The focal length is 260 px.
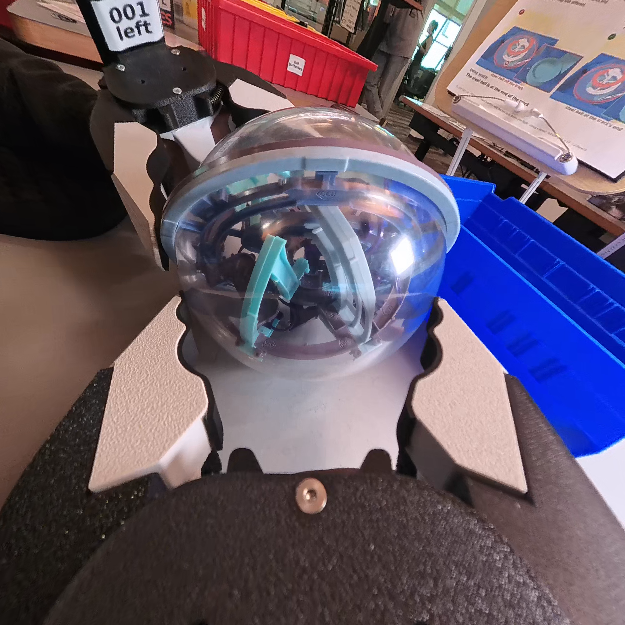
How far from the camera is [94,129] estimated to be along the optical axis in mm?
164

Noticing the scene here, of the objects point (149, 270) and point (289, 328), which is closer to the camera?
point (289, 328)

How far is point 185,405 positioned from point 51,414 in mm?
135

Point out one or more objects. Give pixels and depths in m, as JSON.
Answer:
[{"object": "ball", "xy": [304, 243], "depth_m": 0.111}, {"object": "red bin", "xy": [280, 44], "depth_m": 0.589}]

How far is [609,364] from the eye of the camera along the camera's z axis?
0.168 metres

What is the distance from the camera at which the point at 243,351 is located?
5.01 inches

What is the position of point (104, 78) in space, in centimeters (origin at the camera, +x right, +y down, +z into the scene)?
(-14.0, -15.7, 17.6)

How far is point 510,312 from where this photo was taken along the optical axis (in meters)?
0.214

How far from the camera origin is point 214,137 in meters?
0.207

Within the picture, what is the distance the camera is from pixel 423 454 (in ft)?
0.225

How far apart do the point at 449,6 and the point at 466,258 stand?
21.306 ft

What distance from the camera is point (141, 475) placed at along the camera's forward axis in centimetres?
5.6

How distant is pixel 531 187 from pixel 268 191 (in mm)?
480

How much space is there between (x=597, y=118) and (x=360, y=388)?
1.452ft

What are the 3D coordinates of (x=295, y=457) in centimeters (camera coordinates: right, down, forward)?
(-1.1, 9.3, 16.8)

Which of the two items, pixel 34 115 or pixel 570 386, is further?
pixel 34 115

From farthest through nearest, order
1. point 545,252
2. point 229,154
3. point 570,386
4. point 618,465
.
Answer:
point 545,252
point 618,465
point 570,386
point 229,154

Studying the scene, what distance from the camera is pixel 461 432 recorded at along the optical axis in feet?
0.213
